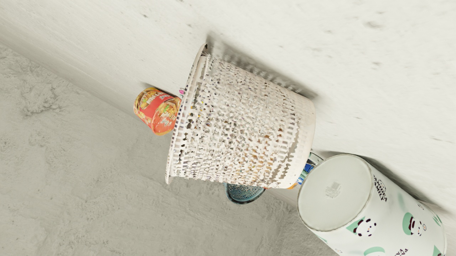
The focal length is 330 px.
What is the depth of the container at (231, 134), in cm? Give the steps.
Edges: (205, 132), (251, 132)
Actual size across the view ≈ 13.0 cm
Size in the image = 251 − 205 = 46 px
Depth = focal length × actual size / size in the image = 330 × 13.0 / 46 = 93.3 cm
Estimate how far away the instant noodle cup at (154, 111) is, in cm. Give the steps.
Edges: (134, 101), (176, 119)
Actual size across the view ≈ 14.7 cm
Size in the image = √((176 − 134)² + (119 − 101)²) = 46 px
Depth = focal length × actual size / size in the image = 330 × 14.7 / 46 = 105.5 cm
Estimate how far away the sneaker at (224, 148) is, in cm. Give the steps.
Edges: (197, 145), (253, 149)
Actual size across the view ≈ 19.8 cm
Size in the image = √((253 − 197)² + (149 − 145)²) = 56 px
Depth = focal length × actual size / size in the image = 330 × 19.8 / 56 = 116.7 cm
